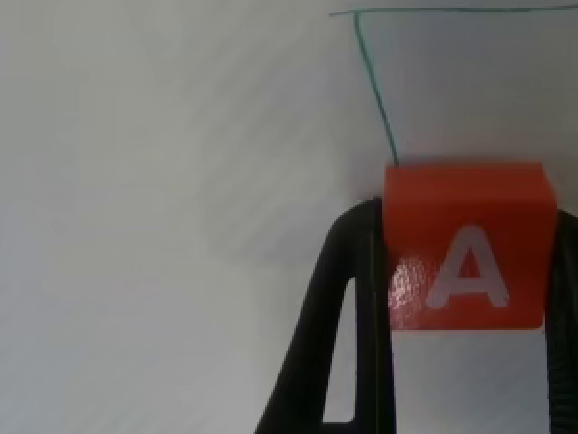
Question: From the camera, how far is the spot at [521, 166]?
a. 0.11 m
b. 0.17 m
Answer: a

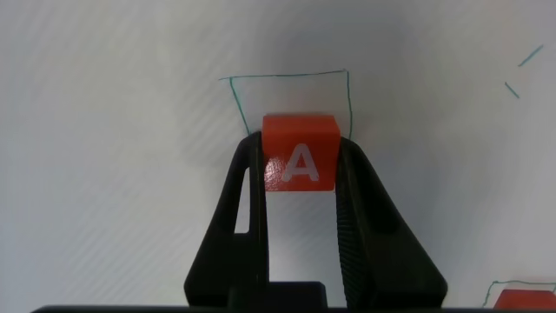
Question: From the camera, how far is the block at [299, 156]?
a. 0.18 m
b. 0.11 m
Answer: b

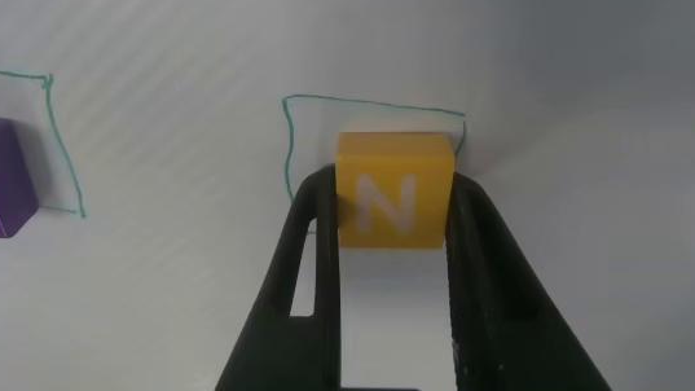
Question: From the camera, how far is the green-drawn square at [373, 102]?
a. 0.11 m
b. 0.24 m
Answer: a

